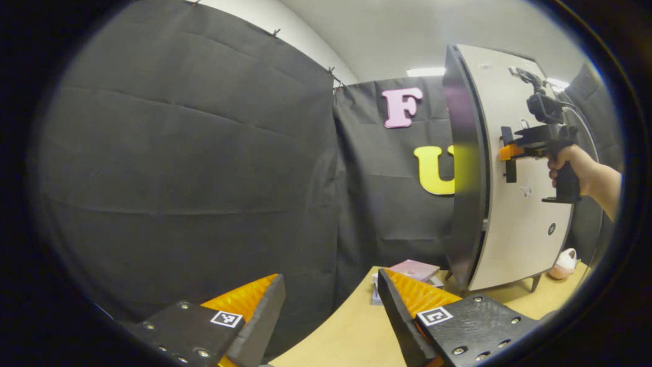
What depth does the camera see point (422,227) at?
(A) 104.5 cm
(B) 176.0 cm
A
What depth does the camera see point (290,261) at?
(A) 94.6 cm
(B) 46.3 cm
A
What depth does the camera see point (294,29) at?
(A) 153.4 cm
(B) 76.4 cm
A
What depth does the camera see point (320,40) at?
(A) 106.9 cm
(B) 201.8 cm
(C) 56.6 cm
B
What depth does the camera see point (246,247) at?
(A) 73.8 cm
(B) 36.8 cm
A
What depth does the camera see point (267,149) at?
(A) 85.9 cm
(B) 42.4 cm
A
